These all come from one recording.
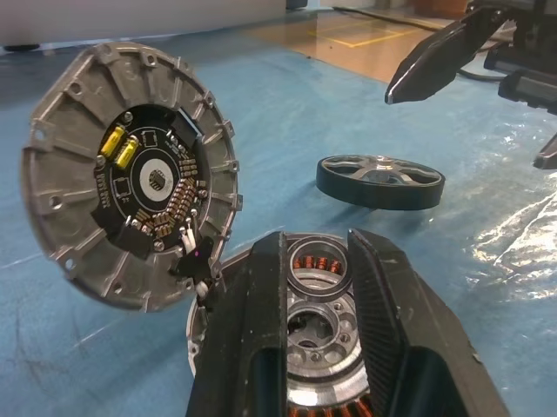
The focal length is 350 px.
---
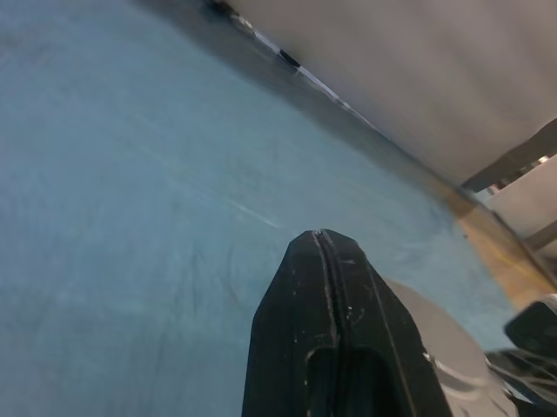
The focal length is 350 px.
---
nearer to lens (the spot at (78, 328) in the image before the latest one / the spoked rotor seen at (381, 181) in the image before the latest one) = the spot at (78, 328) in the image before the latest one
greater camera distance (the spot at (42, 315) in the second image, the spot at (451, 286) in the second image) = the spot at (451, 286) in the second image
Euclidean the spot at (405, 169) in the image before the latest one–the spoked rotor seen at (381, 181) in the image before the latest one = 0.031 meters
